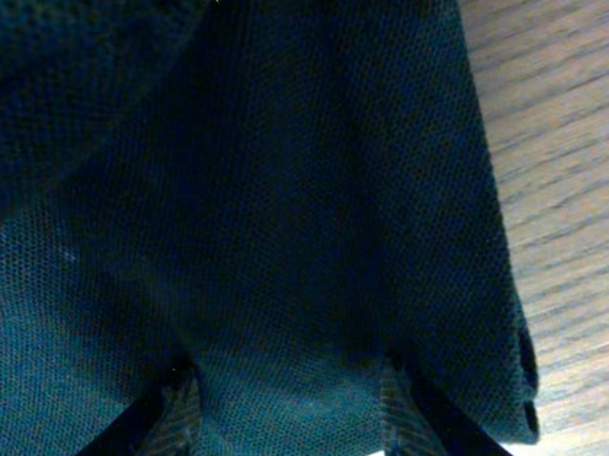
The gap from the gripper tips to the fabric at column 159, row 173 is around 5 cm.
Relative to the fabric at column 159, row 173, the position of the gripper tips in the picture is lower.
